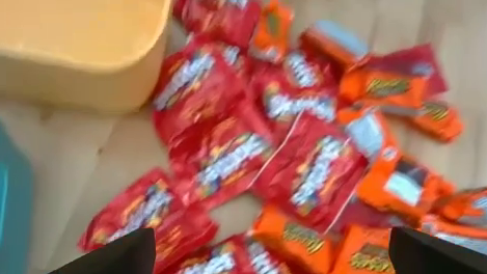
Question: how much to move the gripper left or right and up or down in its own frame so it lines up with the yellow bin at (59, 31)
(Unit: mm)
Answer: Move the gripper 164mm to the left and 82mm up.

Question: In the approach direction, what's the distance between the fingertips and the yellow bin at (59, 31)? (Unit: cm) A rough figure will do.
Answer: 21cm from the fingertips.

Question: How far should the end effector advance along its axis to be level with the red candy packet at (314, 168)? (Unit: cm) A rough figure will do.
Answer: Close to 15cm.

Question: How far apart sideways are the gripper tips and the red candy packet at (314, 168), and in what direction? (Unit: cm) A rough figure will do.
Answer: It's 4cm to the right.

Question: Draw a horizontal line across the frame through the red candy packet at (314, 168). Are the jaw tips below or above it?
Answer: The jaw tips appear below the red candy packet at (314, 168) in the frame.

